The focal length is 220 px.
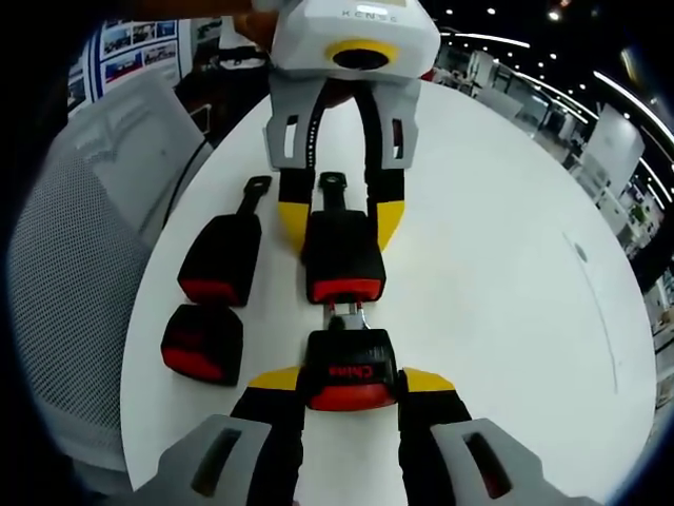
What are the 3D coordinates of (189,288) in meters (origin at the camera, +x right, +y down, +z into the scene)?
(-0.107, 0.019, 0.127)

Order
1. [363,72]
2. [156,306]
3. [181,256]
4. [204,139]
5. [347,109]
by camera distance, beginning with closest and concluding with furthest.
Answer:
[363,72] → [156,306] → [181,256] → [204,139] → [347,109]

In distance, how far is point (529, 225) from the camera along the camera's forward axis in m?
0.239

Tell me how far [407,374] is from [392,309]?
6.9cm

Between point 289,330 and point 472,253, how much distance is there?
182 millimetres

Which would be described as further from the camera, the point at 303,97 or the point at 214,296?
the point at 214,296

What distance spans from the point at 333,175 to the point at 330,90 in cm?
11.0

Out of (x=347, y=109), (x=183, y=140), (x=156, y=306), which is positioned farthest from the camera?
(x=347, y=109)

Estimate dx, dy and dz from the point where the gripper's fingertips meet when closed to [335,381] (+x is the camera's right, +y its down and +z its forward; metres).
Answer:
(-0.008, -0.002, -0.025)

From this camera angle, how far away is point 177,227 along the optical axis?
7.54 inches

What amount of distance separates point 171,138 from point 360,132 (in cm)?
30.7

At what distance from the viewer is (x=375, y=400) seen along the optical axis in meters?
0.099

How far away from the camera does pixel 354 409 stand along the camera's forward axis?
0.326ft

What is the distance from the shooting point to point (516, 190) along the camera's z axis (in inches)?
11.53

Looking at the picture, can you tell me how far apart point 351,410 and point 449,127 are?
1.900 ft

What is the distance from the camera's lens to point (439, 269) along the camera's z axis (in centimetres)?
18.3

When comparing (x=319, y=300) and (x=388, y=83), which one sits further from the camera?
(x=319, y=300)

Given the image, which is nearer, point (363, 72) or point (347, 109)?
point (363, 72)

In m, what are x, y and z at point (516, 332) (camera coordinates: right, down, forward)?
(0.155, 0.064, 0.149)

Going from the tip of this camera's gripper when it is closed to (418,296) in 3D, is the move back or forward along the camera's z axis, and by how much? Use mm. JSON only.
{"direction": "forward", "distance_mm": 41}

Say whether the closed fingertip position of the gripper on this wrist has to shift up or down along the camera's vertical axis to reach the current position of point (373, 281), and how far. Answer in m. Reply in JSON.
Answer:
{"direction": "up", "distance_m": 0.049}

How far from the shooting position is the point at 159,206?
0.208m

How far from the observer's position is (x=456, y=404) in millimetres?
65

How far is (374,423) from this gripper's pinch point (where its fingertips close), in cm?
4.4

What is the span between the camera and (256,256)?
0.537 ft

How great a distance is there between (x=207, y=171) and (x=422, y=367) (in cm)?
33.5

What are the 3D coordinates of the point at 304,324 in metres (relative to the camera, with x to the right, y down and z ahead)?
(-0.026, 0.043, 0.148)
